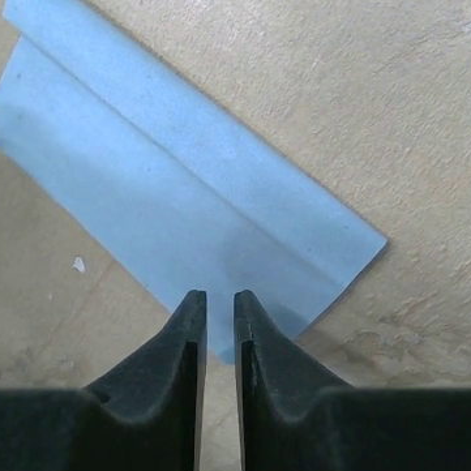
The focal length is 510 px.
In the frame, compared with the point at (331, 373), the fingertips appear higher.
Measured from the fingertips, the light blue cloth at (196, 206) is 3 cm away.
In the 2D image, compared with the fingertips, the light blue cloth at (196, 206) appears higher.
